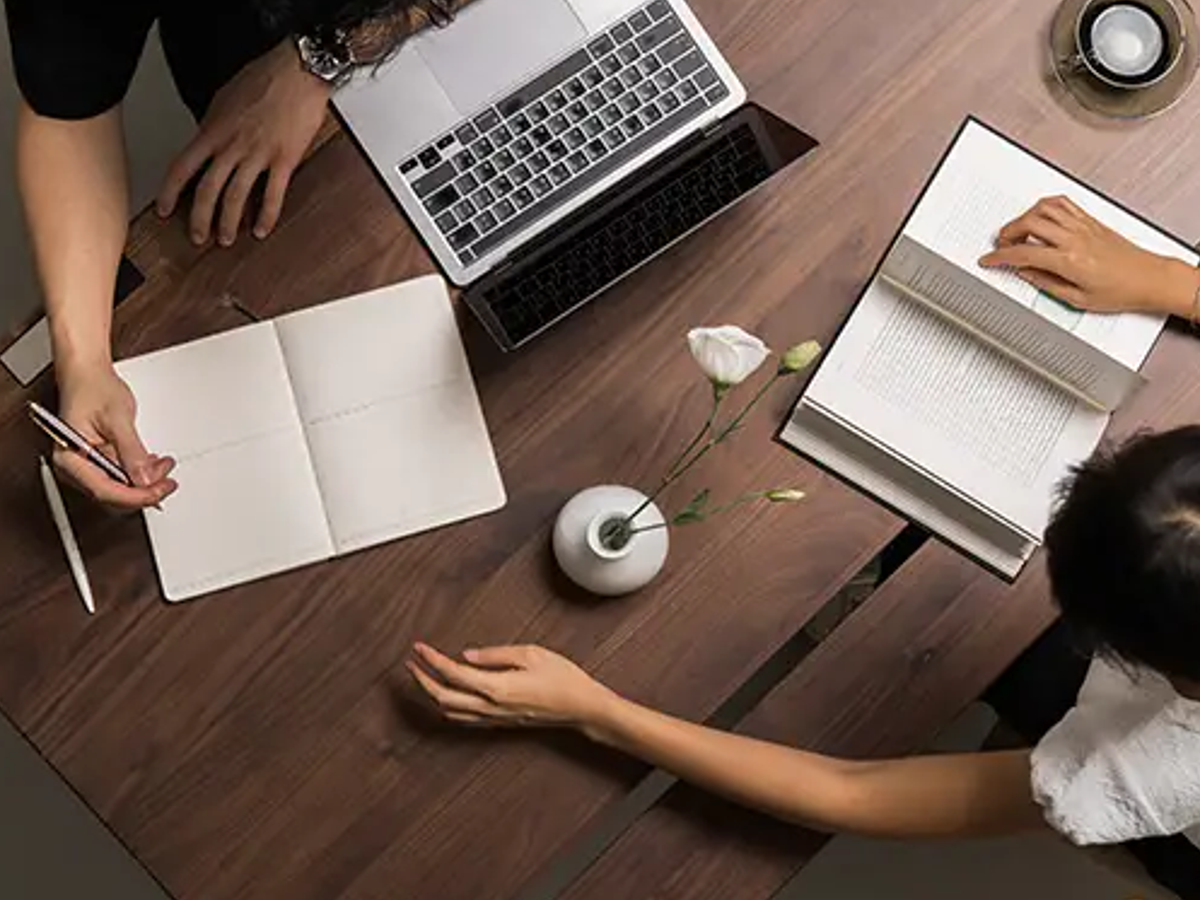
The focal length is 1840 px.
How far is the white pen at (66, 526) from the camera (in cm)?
141.9
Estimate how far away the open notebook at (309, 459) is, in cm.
144.5
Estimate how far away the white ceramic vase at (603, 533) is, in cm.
141.4
